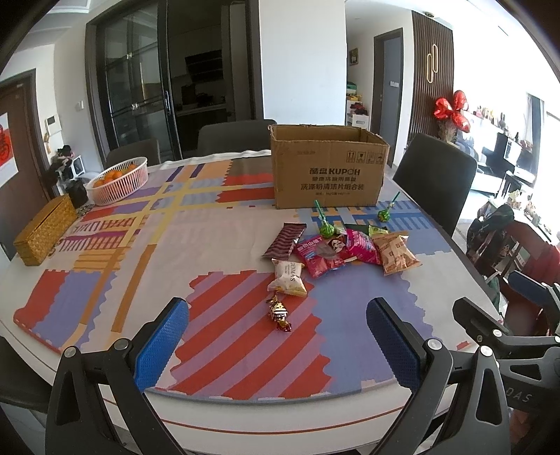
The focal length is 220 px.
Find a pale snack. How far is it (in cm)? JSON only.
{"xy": [288, 281], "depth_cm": 27.4}
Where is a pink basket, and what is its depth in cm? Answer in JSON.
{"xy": [113, 191], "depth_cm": 52.4}
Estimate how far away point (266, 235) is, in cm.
38.7
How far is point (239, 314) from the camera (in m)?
0.264
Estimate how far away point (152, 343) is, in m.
0.067
